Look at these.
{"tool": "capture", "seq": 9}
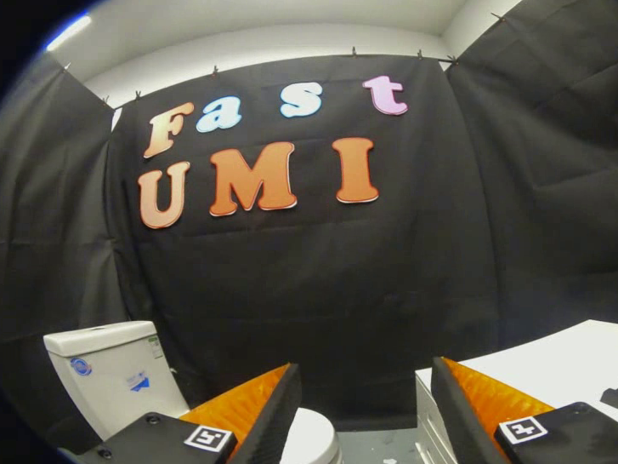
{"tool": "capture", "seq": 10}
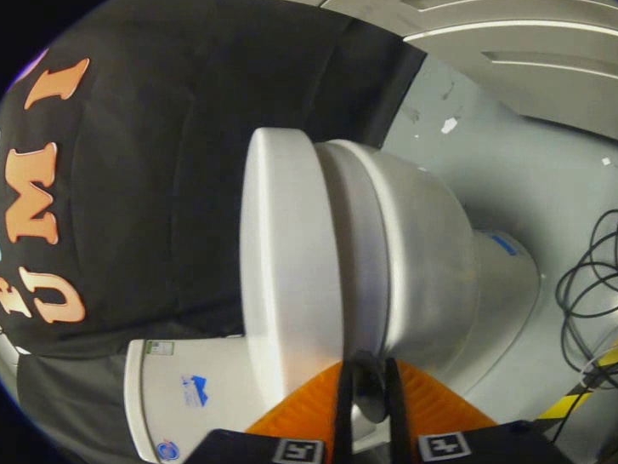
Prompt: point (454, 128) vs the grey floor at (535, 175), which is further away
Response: point (454, 128)

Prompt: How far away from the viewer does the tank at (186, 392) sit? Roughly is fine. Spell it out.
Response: forty-one centimetres

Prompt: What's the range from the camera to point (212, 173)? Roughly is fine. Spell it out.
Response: one hundred one centimetres

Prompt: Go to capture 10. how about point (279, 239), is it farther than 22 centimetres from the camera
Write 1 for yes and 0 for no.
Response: 0

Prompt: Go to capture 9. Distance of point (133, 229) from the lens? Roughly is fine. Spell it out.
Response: one hundred thirty-eight centimetres

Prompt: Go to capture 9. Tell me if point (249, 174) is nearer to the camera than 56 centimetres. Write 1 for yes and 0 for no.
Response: 0

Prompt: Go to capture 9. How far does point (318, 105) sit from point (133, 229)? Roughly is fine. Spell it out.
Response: one hundred thirty-one centimetres

